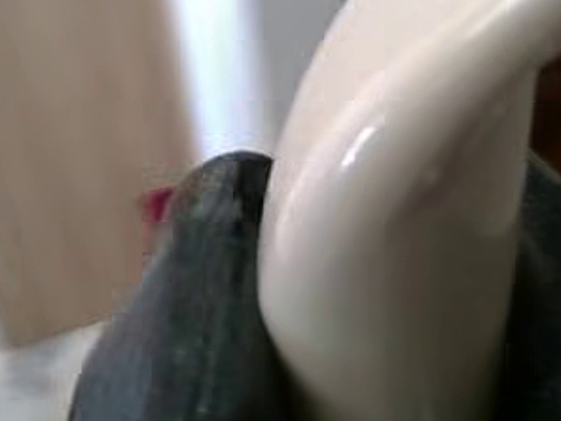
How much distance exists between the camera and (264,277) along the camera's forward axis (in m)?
0.063

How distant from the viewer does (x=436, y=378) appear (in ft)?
0.201

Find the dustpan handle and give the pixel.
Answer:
(416,230)

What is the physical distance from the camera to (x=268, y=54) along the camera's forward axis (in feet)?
3.057

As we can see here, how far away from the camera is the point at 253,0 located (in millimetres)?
898
